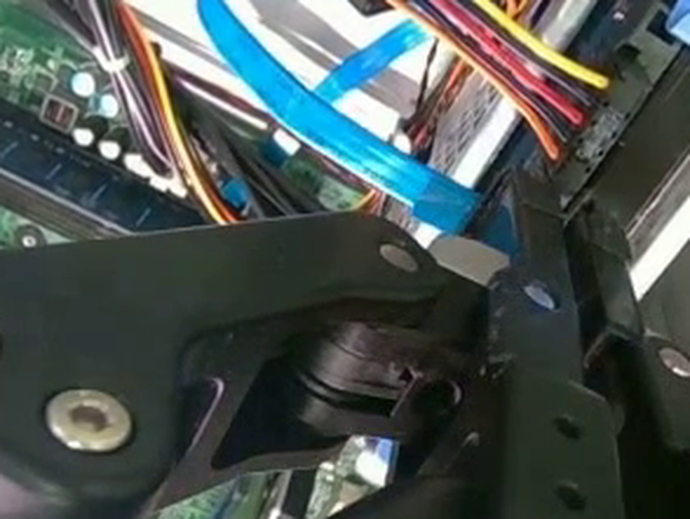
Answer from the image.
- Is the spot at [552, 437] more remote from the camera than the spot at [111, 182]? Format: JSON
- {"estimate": false}
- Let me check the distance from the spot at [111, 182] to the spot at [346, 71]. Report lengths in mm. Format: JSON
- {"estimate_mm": 111}
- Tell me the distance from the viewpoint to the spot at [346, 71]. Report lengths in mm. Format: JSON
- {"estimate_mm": 255}
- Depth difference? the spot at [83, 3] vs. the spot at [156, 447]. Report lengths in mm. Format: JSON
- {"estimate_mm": 173}
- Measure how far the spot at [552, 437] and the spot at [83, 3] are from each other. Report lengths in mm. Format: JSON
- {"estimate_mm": 200}
